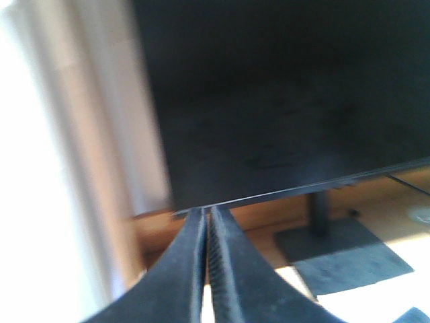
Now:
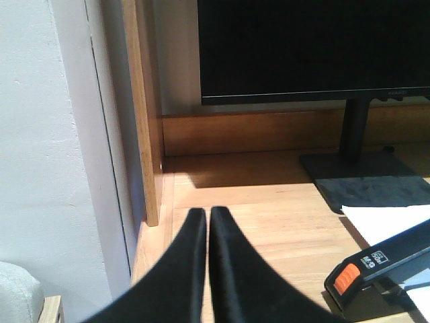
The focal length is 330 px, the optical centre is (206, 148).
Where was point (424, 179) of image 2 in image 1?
[389, 246]
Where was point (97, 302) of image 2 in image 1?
out of view
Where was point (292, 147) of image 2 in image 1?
[265, 224]
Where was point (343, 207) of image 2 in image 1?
[319, 297]
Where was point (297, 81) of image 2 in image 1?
[257, 186]
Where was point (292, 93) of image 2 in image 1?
[254, 197]
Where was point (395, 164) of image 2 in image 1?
[361, 232]
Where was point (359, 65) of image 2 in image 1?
[309, 164]
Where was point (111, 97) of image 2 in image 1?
[83, 217]
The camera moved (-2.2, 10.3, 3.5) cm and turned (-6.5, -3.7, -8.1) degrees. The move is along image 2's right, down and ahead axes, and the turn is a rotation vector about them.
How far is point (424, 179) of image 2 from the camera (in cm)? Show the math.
Same point in image 1: (389, 246)
Lens distortion: small
With the camera's turn undone = (389, 246) rotated by (6.5, 3.7, 8.1) degrees = (398, 235)
Parallax in y = 235 - 179 = 56 px
Pixels from centre = 235 - 148 = 87 px
Depth = (focal length * move down - pixels from centre * move ahead) / parallax = (330 * 10.3 - 87 * 3.5) / 56 = (3399 - 304.5) / 56 = 3094.5 / 56 = 55.3 cm
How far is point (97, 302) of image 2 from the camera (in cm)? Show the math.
Same point in image 1: out of view, so can't triangulate
Depth ~ 51.2 cm
